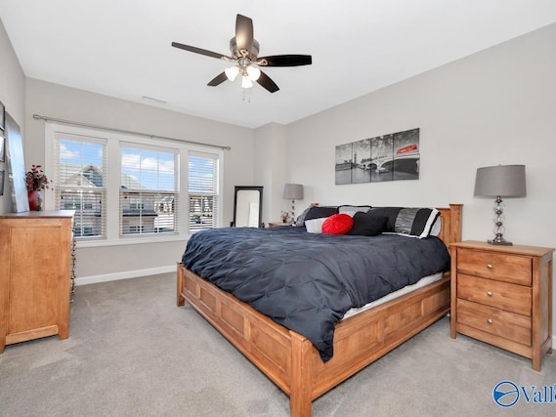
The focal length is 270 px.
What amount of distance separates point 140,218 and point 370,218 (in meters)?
3.47

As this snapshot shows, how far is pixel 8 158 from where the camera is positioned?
8.22 ft

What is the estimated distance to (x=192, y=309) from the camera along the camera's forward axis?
9.85 feet

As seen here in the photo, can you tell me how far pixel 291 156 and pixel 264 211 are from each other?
1149 mm

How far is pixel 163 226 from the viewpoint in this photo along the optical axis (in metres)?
4.57

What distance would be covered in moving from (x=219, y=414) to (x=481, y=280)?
2165 mm

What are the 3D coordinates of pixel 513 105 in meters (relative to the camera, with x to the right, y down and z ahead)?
(2.15, -0.94, 2.47)

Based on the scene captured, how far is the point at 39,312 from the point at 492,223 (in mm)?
4053

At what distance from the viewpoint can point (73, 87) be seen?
12.3 feet

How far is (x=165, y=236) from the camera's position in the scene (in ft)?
14.9

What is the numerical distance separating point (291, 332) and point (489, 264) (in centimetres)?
176

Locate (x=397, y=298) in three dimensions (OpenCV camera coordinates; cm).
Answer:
(93, 70, 211)

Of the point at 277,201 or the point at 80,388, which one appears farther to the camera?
the point at 277,201

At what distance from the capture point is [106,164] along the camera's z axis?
158 inches

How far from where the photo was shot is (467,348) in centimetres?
220

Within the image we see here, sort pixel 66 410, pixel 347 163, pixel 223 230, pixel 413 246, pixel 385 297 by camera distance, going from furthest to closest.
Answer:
pixel 347 163
pixel 223 230
pixel 413 246
pixel 385 297
pixel 66 410

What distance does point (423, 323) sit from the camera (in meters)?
2.39

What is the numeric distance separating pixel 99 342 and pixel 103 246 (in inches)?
81.6

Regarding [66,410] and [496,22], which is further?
[496,22]

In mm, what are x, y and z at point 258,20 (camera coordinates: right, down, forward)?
(-163, -1590, 2311)

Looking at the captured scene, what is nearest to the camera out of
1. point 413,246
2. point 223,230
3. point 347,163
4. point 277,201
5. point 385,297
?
point 385,297

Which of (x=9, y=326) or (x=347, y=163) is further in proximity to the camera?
(x=347, y=163)

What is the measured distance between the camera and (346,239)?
2.59 meters
